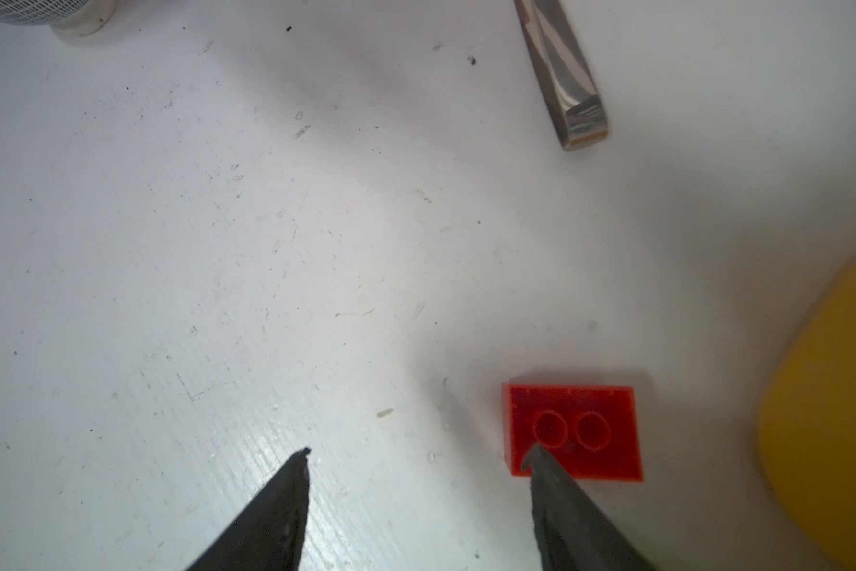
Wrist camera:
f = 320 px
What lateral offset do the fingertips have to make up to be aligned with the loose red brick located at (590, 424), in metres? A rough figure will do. Should be 0.07 metres right.
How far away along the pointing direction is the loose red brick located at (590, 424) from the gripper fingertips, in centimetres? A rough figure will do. The loose red brick located at (590, 424) is 3 centimetres ahead.
